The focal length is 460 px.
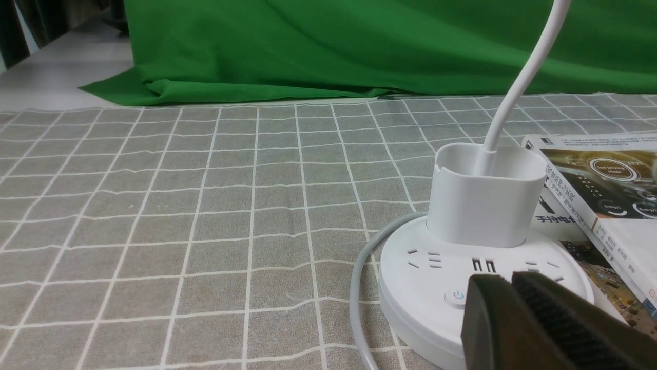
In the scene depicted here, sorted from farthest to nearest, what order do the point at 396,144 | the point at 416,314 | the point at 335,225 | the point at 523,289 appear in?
1. the point at 396,144
2. the point at 335,225
3. the point at 416,314
4. the point at 523,289

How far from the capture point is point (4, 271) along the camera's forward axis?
0.352 meters

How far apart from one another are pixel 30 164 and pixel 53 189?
0.224 feet

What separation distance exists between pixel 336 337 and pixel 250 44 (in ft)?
1.400

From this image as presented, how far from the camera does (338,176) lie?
1.516 feet

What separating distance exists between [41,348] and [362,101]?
17.79 inches

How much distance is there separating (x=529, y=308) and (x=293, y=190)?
0.352 metres

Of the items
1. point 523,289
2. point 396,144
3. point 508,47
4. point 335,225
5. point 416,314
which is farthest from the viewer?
point 508,47

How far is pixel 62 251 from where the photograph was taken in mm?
370

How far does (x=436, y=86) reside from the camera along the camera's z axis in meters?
0.623

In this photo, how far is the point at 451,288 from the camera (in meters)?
0.298

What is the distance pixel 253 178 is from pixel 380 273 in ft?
0.627

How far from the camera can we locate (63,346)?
0.295m

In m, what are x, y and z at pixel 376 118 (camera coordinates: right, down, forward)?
(0.056, -0.090, 0.575)

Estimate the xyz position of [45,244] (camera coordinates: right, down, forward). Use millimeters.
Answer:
(-232, 44, 378)

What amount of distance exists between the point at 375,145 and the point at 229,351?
29.4cm

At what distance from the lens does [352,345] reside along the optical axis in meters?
0.292

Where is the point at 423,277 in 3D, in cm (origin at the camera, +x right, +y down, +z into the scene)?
(6.1, 5.7, 30.8)

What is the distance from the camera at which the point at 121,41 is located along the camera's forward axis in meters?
0.835

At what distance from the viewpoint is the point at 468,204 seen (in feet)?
1.018

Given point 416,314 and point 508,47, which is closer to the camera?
point 416,314

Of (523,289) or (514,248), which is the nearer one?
(523,289)

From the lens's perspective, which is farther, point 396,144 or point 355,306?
point 396,144
